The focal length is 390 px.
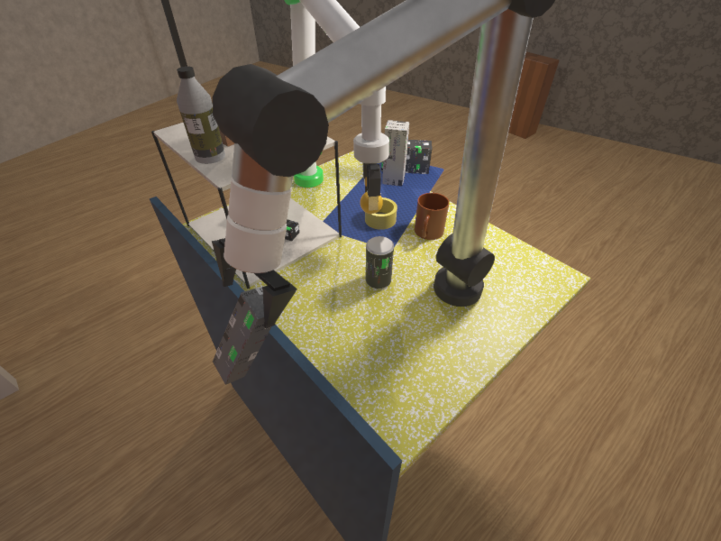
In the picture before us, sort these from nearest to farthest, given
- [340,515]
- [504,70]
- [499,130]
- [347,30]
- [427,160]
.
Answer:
[504,70] → [499,130] → [347,30] → [340,515] → [427,160]

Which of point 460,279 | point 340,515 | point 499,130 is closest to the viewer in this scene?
point 499,130

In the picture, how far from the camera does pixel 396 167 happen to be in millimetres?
1282

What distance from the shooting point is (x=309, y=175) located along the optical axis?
130.9cm

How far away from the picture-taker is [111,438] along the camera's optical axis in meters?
1.624

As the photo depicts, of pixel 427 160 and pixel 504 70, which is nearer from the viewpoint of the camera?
pixel 504 70

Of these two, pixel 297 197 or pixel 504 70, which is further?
pixel 297 197

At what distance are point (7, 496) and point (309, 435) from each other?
137.9 cm

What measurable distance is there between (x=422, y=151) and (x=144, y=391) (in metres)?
1.574

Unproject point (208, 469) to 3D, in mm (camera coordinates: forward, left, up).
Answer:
(1538, 592, -775)

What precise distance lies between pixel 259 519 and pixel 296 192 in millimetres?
1167

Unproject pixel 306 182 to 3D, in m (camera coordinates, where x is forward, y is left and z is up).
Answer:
(1.303, 0.177, 0.290)

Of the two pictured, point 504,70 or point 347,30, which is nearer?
point 504,70

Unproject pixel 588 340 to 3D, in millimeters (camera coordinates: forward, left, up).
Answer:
(1973, -1138, -349)

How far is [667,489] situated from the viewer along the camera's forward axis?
1487mm

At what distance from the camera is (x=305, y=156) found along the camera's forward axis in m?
0.431

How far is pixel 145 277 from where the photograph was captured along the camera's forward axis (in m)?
2.292

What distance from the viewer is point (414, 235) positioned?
1140 mm

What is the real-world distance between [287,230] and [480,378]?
61.9cm

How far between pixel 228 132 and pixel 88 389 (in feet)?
6.108

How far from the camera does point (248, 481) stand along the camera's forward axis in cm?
150.8

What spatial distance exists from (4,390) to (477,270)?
2085 mm

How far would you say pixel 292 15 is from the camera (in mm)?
946
